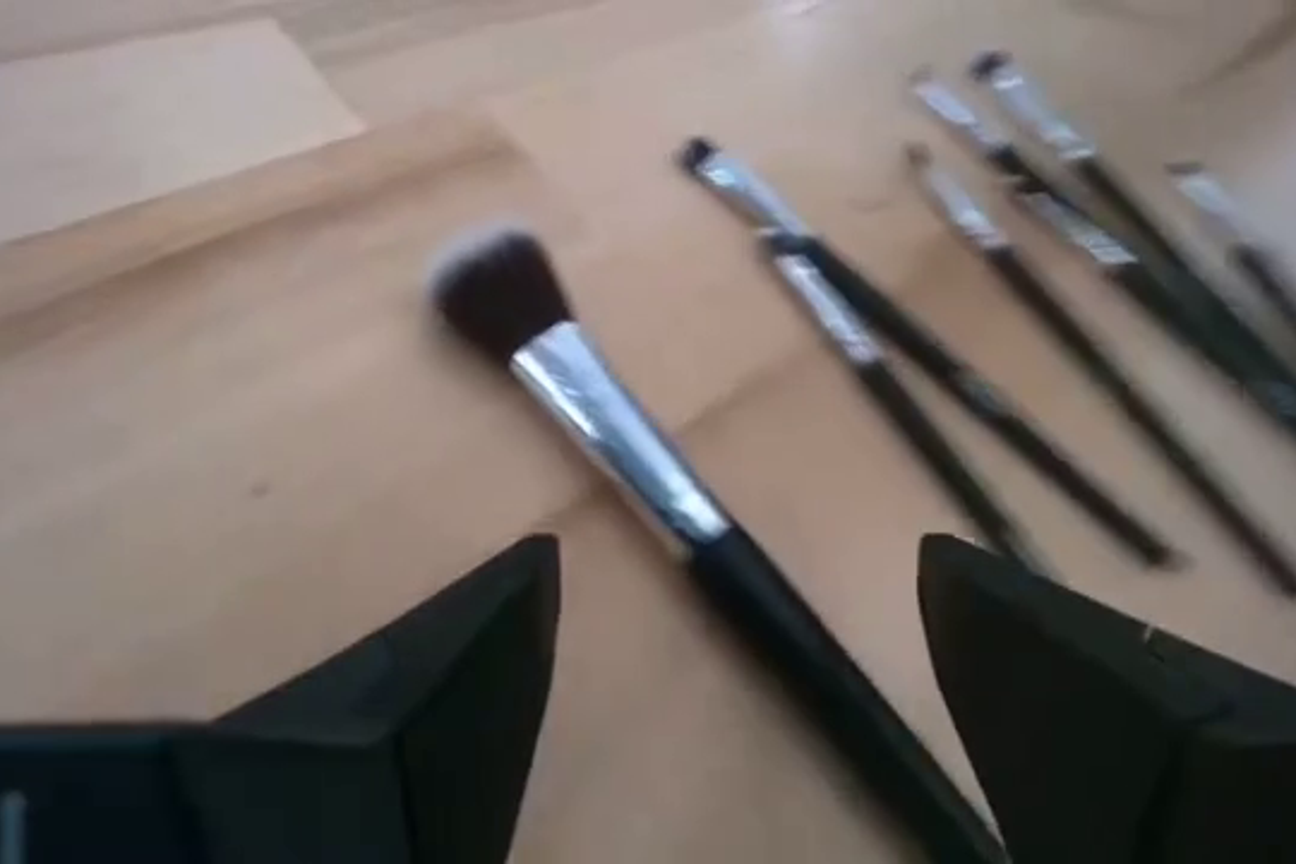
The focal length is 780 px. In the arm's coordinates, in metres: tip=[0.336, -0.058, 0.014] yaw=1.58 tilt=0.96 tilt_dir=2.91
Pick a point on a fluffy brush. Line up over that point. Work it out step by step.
Fluffy brush: at (618, 457)
Spot straight below the gripper: (712, 606)
Error right in the picture ≈ -0.017 m
Error up in the picture ≈ 0.022 m
Picture right, in the arm's axes = (cos(yaw), sin(yaw)) = (cos(1.58), sin(1.58)) = (-0.009, 1.000)
Picture up, in the arm's axes = (-sin(yaw), cos(yaw)) = (-1.000, -0.009)
Move = error right × picture right + error up × picture up = -0.017 × (-0.009, 1.000) + 0.022 × (-1.000, -0.009) = (-0.022, -0.017) m
Goal = tip + move = (0.336, -0.058) + (-0.022, -0.017) = (0.314, -0.075) m
Length of the move = √((-0.022)² + (-0.017)²) = 0.028 m
Lined up already (within 0.02 m)? 0.028 ≥ 0.02, so no
